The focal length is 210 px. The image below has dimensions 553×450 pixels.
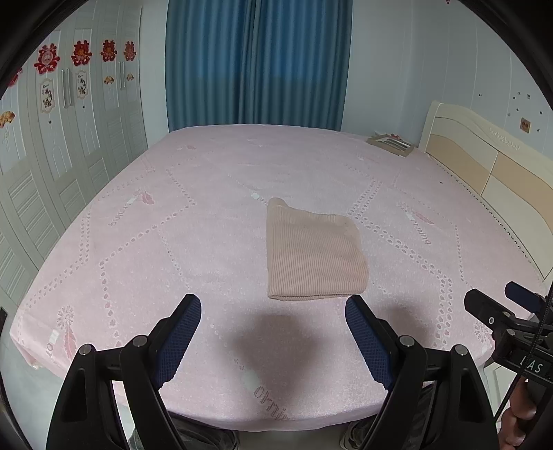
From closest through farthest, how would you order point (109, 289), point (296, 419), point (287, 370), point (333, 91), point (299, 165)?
point (296, 419), point (287, 370), point (109, 289), point (299, 165), point (333, 91)

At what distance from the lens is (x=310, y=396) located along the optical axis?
255mm

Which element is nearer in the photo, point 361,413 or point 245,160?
point 361,413

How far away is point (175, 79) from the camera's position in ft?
5.161

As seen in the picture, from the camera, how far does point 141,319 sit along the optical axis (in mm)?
334

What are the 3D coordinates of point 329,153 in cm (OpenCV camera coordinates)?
(31.0, -45.9, 104.9)

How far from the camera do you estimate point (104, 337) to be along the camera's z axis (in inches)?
11.33

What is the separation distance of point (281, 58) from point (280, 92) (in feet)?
1.229

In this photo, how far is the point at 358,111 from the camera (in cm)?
185.6

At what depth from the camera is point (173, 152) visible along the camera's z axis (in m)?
1.010

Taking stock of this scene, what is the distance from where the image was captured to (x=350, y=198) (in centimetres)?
70.2

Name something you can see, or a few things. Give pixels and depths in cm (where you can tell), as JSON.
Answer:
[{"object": "cream headboard", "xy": [484, 166]}, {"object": "pink bed sheet", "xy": [207, 207], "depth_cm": 61.2}, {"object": "beige ribbed garment", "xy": [315, 253], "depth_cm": 48.0}]

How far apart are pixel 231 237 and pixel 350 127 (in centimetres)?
213.0

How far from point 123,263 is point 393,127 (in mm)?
2677

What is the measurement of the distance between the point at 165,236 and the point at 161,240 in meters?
0.016

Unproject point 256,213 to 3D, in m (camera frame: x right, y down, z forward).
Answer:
(-0.042, -0.072, 0.600)

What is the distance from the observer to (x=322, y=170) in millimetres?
867

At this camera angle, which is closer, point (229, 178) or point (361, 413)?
point (361, 413)
